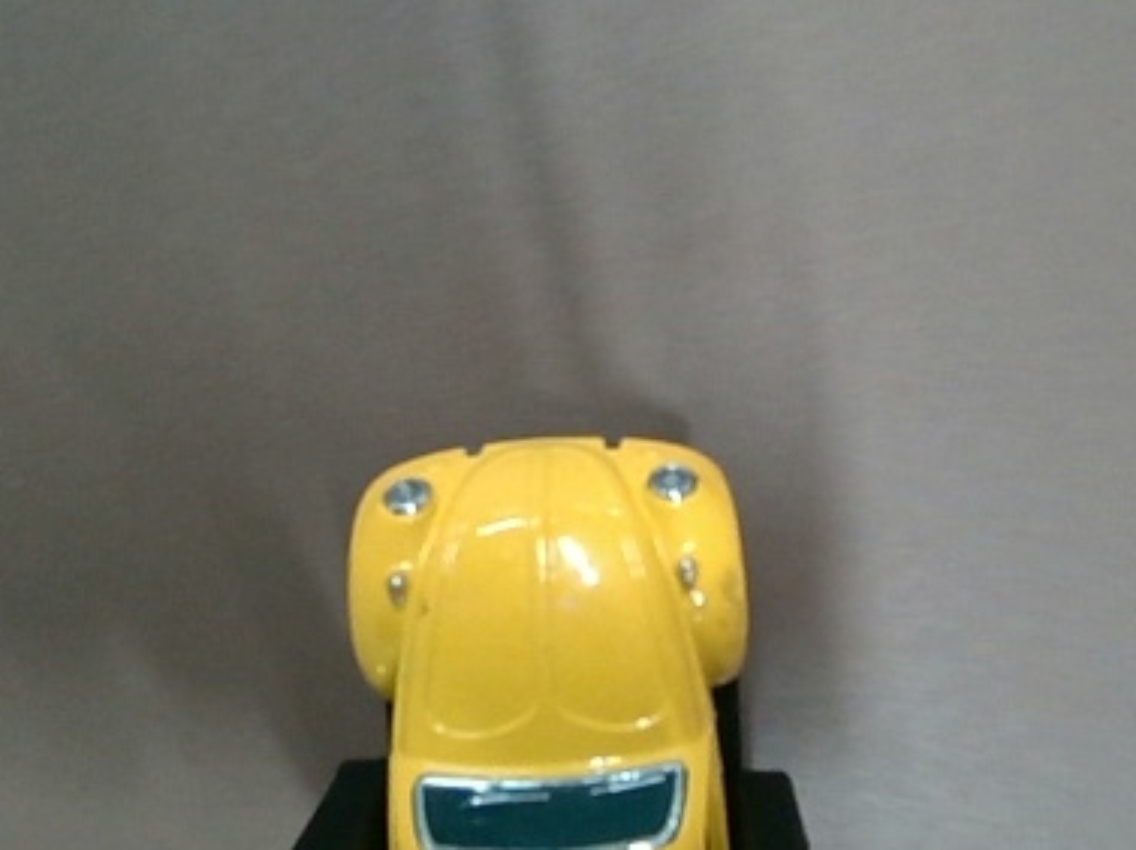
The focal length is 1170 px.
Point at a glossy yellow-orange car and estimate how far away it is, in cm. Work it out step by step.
Location: (555, 785)
Opposite edges: (390, 789), (721, 789)
Size in pixels = 721 − 390 = 331 px
Actual size ≈ 3.5 cm
Distance from the camera = focal length × actual size ÷ size in pixels = 1170 × 3.5 ÷ 331 = 12.4 cm
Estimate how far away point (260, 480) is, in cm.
14.9
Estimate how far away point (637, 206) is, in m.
0.147
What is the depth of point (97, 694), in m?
0.152
